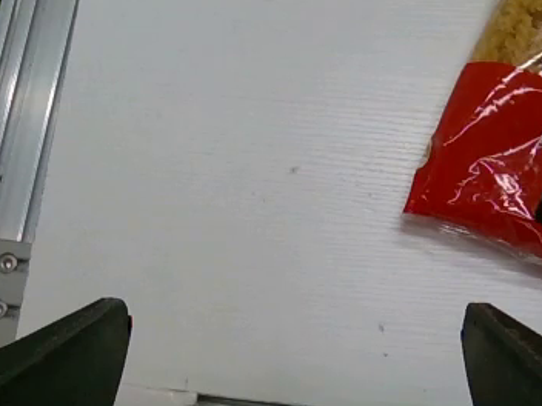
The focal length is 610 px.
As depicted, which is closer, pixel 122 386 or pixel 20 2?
pixel 122 386

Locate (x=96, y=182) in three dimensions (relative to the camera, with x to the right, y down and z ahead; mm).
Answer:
(-106, -12, 379)

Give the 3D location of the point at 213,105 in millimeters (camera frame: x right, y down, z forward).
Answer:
(-35, -59, 378)

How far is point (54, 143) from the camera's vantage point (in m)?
0.39

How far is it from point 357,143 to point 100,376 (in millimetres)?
249

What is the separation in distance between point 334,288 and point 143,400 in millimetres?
123

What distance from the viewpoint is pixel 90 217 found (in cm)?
37.4

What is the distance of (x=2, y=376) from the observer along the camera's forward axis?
0.317ft

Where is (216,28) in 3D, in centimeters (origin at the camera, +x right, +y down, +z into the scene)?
(-3.4, -10.9, 39.1)

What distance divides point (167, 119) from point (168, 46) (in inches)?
1.92

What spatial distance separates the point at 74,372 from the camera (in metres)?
0.12

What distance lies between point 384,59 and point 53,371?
0.983 ft

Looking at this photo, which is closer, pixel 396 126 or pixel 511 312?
pixel 511 312

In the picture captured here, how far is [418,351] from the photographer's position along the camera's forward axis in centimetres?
31.9

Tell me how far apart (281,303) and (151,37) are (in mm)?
190

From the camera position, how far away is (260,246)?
35.0 cm

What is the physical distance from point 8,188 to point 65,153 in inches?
2.17

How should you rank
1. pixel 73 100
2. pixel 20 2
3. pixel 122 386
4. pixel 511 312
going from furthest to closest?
pixel 20 2
pixel 73 100
pixel 122 386
pixel 511 312

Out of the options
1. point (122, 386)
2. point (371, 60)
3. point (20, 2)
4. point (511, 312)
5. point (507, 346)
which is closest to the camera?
point (507, 346)

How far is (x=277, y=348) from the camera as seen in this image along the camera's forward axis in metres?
0.33

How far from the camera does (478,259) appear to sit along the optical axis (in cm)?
32.6

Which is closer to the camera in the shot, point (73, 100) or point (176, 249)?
point (176, 249)

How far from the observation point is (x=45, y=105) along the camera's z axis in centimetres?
41.9
